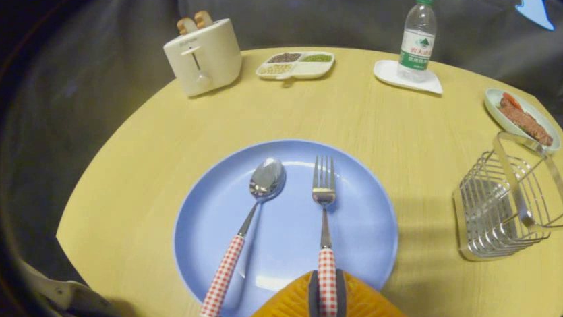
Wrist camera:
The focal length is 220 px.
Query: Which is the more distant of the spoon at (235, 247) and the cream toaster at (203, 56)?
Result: cream toaster
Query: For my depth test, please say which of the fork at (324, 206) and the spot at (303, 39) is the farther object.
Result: spot at (303, 39)
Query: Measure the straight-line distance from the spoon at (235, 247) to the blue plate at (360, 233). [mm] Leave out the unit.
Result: 121
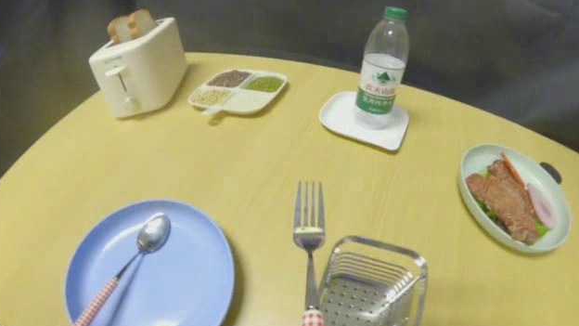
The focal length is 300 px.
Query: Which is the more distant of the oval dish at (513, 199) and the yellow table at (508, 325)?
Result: oval dish
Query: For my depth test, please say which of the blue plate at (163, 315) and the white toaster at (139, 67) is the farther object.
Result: white toaster
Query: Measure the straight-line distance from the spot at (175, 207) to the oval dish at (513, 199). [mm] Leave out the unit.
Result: 431
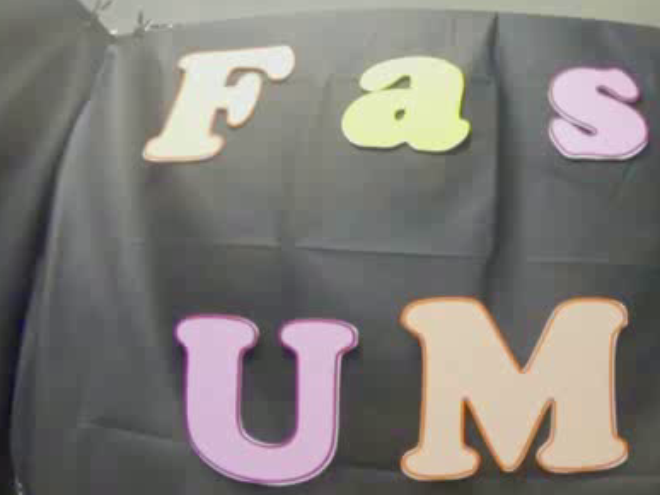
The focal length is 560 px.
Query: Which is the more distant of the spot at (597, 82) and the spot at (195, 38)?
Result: spot at (195, 38)
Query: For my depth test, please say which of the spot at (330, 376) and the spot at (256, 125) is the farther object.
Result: spot at (256, 125)
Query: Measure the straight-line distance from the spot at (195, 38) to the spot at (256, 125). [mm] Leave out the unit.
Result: 372
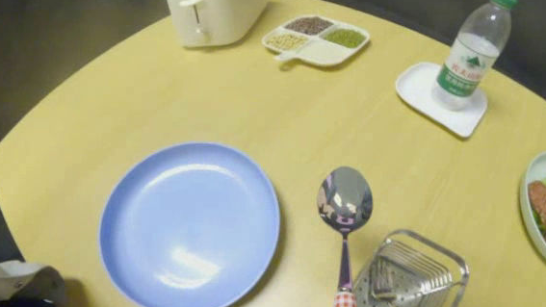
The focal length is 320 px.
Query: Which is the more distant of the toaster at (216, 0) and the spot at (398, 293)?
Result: toaster at (216, 0)
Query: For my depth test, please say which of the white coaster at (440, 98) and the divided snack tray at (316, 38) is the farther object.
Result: divided snack tray
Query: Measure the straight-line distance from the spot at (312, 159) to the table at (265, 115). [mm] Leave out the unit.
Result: 105
